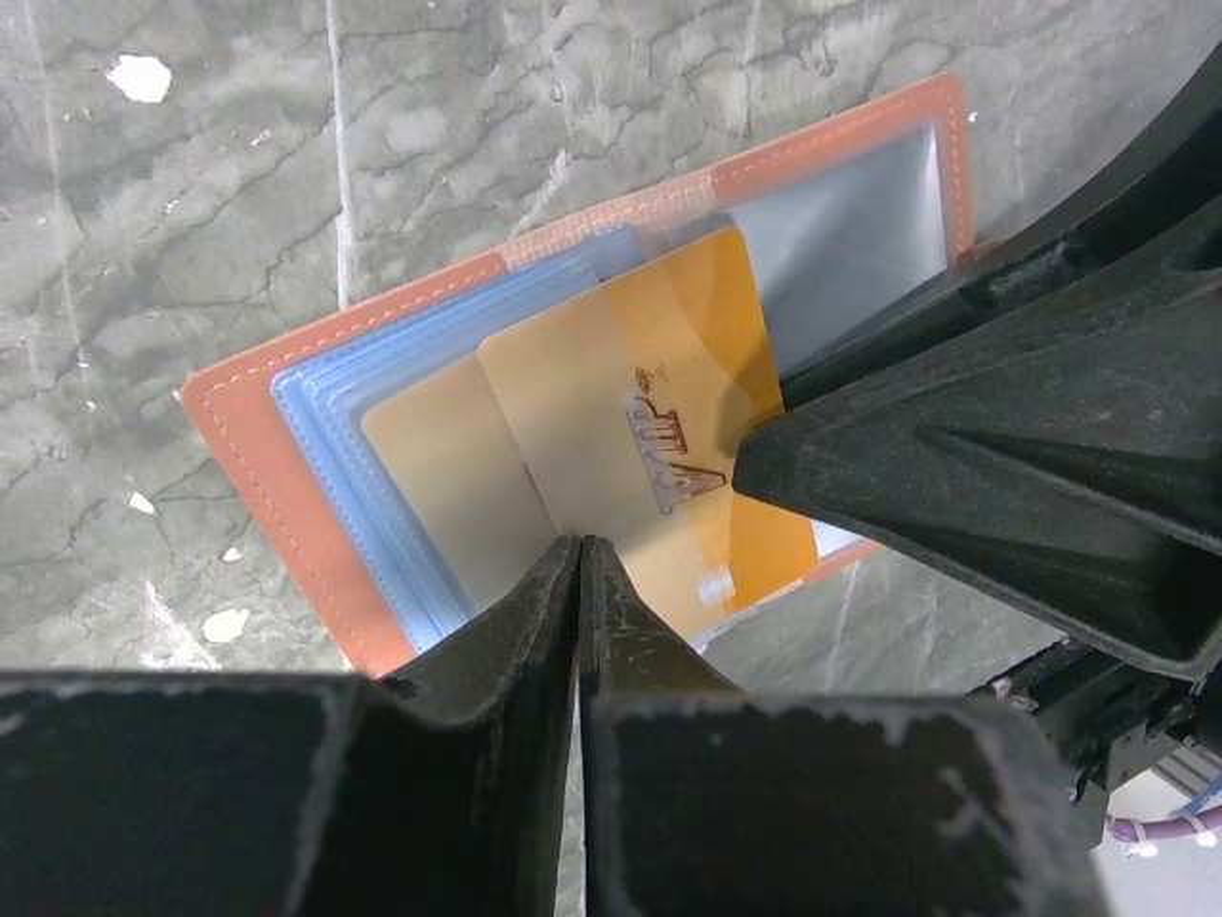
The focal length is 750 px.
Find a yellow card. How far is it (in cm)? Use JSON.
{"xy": [631, 390], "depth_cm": 14.2}
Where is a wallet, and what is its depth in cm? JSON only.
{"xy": [846, 211], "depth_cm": 15.8}
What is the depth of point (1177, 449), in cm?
11.1
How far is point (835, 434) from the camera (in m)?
0.130
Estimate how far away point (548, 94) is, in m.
0.131
